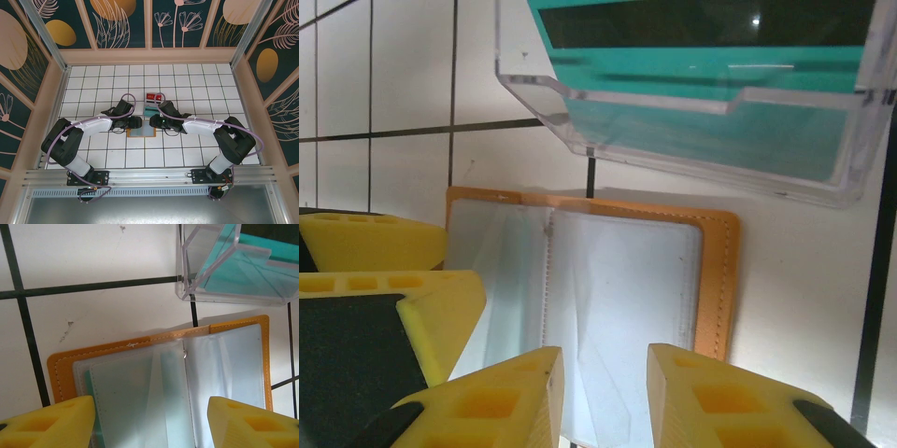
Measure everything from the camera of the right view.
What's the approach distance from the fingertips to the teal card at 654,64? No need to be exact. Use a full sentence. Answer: The fingertips would come level with the teal card at 654,64 after a forward move of 4 centimetres.
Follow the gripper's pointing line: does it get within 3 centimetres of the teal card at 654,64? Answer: Nope.
